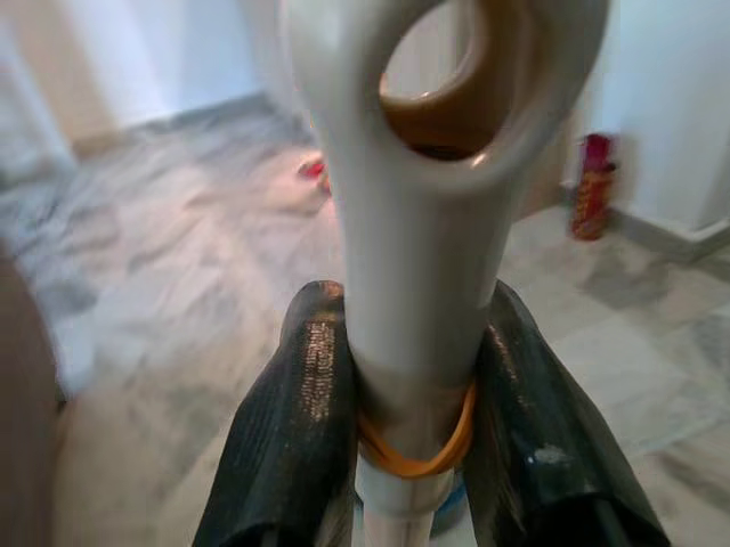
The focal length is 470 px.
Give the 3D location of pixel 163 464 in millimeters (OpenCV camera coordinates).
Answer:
(-422, 394, 938)

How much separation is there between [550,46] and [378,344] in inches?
1.81

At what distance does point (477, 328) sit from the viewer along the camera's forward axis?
2.55 inches

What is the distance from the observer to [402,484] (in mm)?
83

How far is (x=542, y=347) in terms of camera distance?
7.0cm

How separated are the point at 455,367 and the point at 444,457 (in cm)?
1.7

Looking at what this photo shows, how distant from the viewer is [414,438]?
0.073 meters

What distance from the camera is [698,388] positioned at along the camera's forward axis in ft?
3.129

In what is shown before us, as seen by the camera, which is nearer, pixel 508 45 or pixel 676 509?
pixel 508 45

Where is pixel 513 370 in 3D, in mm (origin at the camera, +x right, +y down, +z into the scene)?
(20, 14, 64)

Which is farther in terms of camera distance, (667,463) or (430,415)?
(667,463)

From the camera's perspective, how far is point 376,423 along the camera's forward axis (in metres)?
0.073

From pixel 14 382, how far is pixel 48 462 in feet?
0.496

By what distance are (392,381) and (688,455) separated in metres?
1.046

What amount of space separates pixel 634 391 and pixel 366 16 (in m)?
1.091

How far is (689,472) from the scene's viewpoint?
85.0 cm

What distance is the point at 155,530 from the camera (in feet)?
2.758

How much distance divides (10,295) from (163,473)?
0.450 m

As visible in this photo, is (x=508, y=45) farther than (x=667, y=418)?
No

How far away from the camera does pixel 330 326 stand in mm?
70

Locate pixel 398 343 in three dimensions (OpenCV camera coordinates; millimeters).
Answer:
(4, 10, 62)
